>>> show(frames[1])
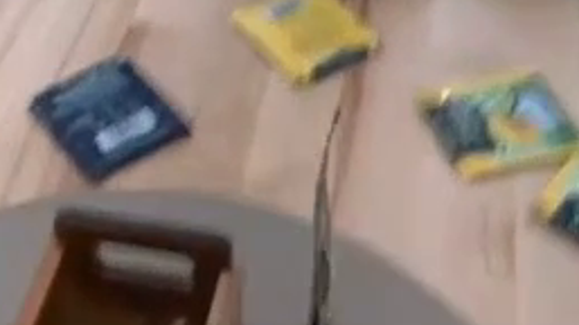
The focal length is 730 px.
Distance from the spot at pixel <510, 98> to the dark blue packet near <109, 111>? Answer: Approximately 22.5cm.
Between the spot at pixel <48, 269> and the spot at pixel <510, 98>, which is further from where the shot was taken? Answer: Looks like the spot at pixel <510, 98>.
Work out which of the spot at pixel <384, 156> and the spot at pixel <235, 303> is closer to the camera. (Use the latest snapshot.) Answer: The spot at pixel <235, 303> sits closer.
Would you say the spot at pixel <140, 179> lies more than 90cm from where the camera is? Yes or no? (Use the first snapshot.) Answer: no
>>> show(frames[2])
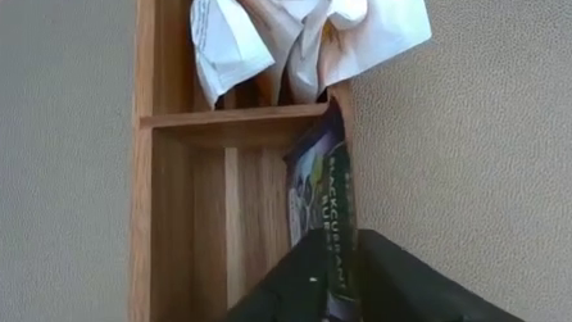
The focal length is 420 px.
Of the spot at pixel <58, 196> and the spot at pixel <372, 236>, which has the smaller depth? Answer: It looks like the spot at pixel <372, 236> is nearer.
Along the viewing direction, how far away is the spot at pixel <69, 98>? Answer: Estimated at 21.9cm.
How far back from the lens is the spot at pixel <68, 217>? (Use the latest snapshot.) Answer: 20.6cm.
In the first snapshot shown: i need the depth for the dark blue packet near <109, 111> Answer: 40.1cm or so.
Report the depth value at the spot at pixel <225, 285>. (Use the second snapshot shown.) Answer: It's about 17.6cm away.
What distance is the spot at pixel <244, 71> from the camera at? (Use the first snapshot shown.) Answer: Close to 43.9cm.
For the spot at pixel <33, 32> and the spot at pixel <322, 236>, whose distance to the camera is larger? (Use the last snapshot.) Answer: Probably the spot at pixel <33, 32>.
